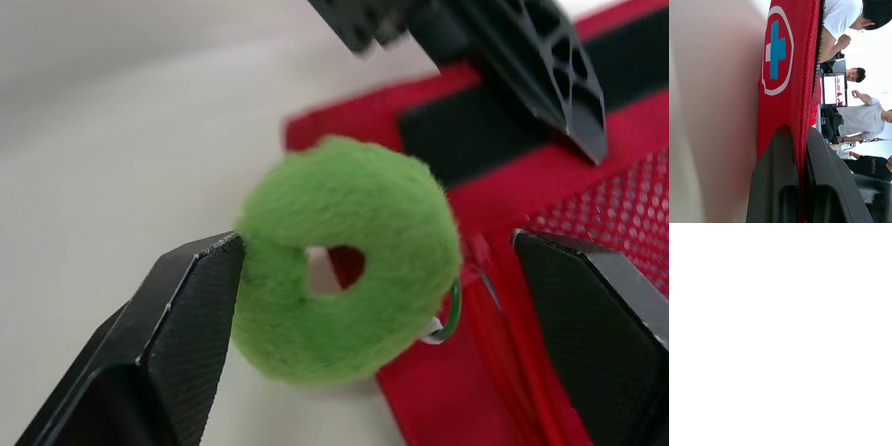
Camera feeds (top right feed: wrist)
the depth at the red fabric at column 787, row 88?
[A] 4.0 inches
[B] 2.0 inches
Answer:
[A]
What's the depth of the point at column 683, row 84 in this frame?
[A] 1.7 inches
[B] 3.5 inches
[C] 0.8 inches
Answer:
[B]
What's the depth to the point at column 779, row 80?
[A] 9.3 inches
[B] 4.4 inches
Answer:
[B]
